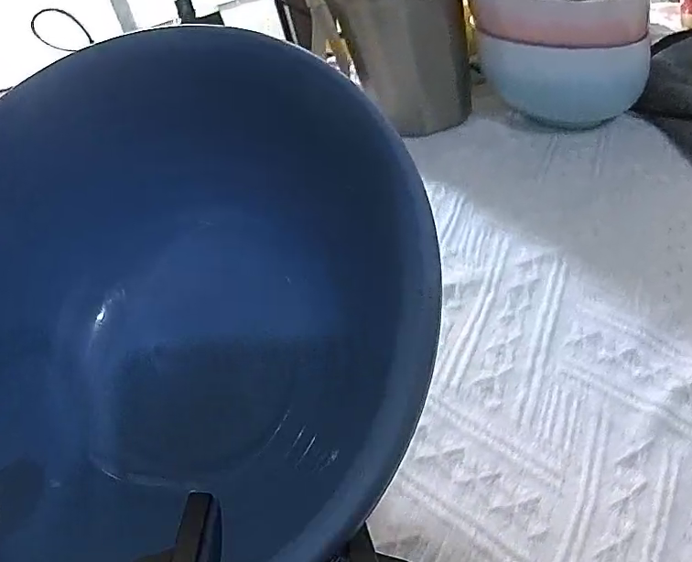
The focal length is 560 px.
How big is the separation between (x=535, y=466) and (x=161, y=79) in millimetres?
171

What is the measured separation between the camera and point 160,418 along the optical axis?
0.559 feet

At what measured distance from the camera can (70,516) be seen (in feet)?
0.449

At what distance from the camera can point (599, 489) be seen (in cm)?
16.2

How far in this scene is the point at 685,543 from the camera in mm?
141

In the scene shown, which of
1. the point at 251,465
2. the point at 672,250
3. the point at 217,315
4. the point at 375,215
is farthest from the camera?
the point at 672,250

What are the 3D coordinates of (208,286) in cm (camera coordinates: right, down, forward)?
(-4.5, 0.2, 18.2)

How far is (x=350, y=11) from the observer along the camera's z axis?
31.3 cm

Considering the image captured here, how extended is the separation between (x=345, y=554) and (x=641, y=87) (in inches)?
12.84

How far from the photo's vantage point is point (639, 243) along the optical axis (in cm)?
24.4

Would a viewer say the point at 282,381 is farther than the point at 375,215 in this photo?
Yes

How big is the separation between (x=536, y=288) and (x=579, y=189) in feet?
0.277

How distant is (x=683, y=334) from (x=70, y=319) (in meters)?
0.235

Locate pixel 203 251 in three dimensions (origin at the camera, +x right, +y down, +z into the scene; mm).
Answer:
(-47, -10, 183)

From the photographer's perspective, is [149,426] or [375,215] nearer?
[375,215]

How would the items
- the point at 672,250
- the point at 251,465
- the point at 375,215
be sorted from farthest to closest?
the point at 672,250
the point at 251,465
the point at 375,215

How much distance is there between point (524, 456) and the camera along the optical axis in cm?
17.7

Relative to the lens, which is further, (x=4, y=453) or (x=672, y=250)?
(x=672, y=250)

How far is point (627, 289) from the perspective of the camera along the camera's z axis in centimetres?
22.4

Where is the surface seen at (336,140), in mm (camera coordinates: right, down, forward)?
(-2, -35, 139)

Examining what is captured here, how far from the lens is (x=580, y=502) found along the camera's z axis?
0.525ft

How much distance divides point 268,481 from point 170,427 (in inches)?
1.68

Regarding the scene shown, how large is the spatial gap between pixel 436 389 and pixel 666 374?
0.303ft
